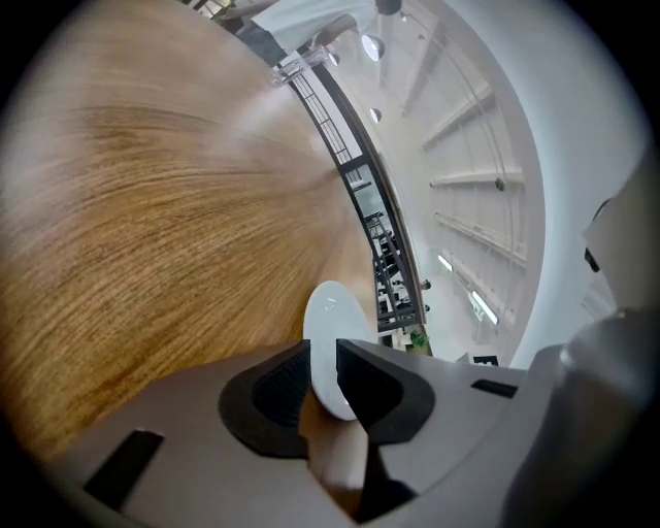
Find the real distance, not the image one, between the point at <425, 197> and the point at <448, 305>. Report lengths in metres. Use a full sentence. From the point at <425, 197> to the point at <448, 305> it is 3.6 m.
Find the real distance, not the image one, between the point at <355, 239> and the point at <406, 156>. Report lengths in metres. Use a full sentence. From the point at <355, 239> to the point at <406, 156> it is 5.4 m.
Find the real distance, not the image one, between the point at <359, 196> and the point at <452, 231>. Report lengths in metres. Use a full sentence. From the point at <359, 196> to the point at <452, 231> it is 3.4 m.
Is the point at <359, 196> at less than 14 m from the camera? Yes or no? yes
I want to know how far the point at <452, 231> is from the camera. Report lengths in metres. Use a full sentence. From where the picture was taken, the point at <452, 231> is about 4.0 m away.
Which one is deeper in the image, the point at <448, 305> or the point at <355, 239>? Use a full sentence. Checking the point at <355, 239> against the point at <448, 305>, the farther from the camera turns out to be the point at <448, 305>.
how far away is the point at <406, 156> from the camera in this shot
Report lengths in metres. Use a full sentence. In camera coordinates, the point at <406, 156> has a depth of 4.0 m.
